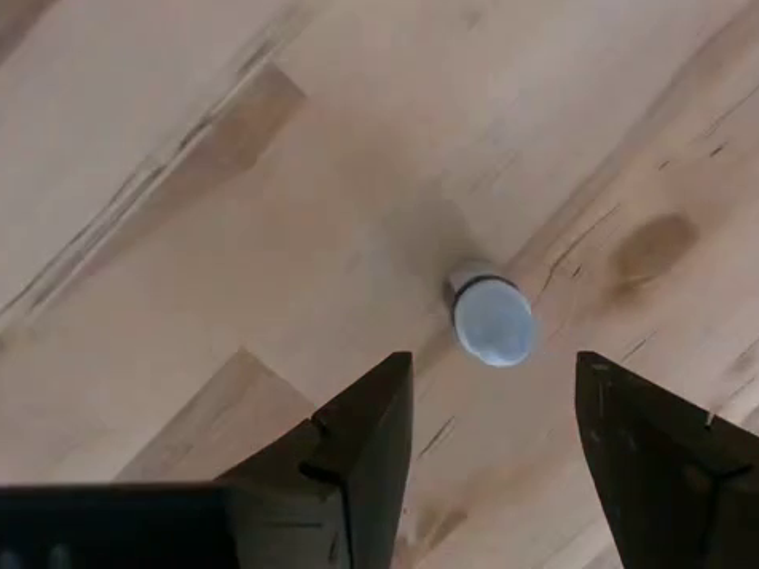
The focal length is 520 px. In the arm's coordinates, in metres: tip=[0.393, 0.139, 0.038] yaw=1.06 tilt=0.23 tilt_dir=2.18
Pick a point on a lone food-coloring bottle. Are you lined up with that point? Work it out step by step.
Lone food-coloring bottle: at (490, 319)
Going straight down, the gripper lands at: (494, 363)
Gap right in the image ≈ 0.000 m
Gap up in the image ≈ 0.009 m
Image right, in the arm's axes = (cos(yaw), sin(yaw)) = (cos(1.06), sin(1.06)) = (0.489, 0.872)
Image up, in the arm's axes = (-sin(yaw), cos(yaw)) = (-0.872, 0.489)
Move = gap right × image right + gap up × image up = 0.000 × (0.489, 0.872) + 0.009 × (-0.872, 0.489) = (-0.008, 0.004) m
Target = tip + move = (0.393, 0.139) + (-0.008, 0.004) = (0.385, 0.143) m
Distance to move = √((-0.008)² + 0.004²) = 0.009 m
Lined up (within 0.02 m)? 0.009 < 0.02, so yes
